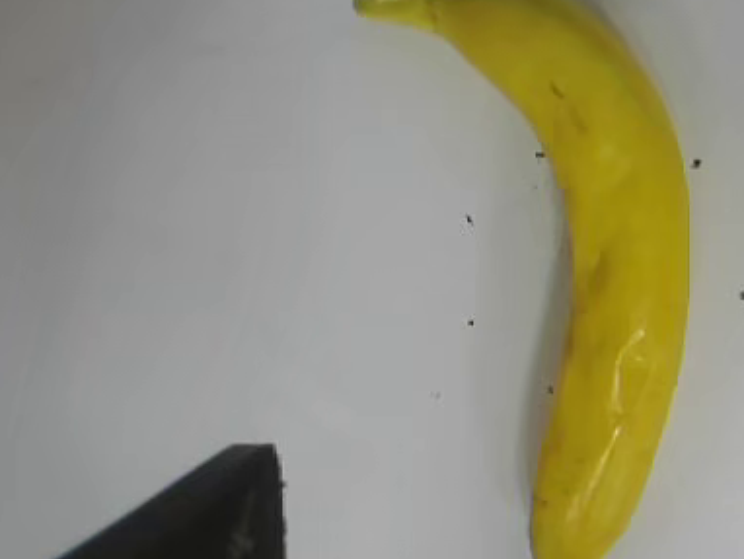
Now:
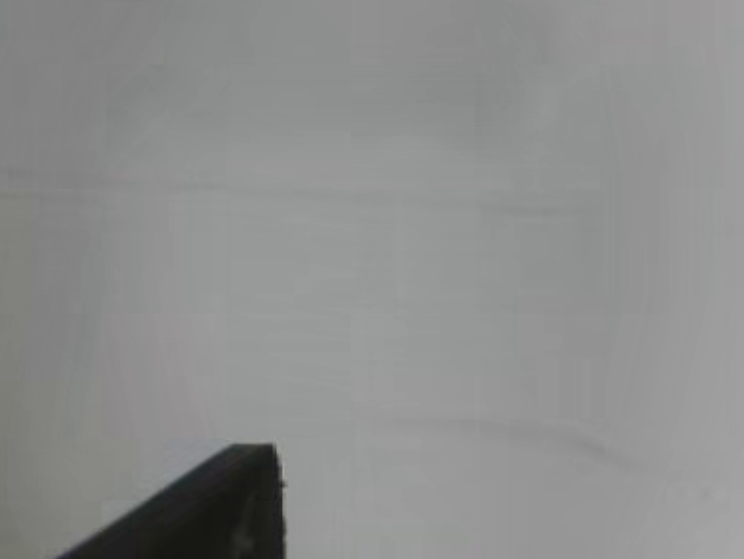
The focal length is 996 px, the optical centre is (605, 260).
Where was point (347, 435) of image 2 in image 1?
out of view
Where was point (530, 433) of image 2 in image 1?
out of view
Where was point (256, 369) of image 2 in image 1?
out of view
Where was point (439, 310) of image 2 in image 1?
out of view
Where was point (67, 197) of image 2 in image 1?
out of view
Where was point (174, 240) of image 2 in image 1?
out of view
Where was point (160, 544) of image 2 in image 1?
on the gripper
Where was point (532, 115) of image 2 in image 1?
out of view
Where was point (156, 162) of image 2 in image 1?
out of view
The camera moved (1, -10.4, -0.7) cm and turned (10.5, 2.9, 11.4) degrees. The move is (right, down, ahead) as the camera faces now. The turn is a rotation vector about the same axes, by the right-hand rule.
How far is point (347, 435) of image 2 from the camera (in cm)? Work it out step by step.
Match in image 1: out of view, so can't triangulate
Estimated depth ≈ 31.3 cm
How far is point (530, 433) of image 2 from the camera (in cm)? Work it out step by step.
Match in image 1: out of view, so can't triangulate
Estimated depth ≈ 31.5 cm
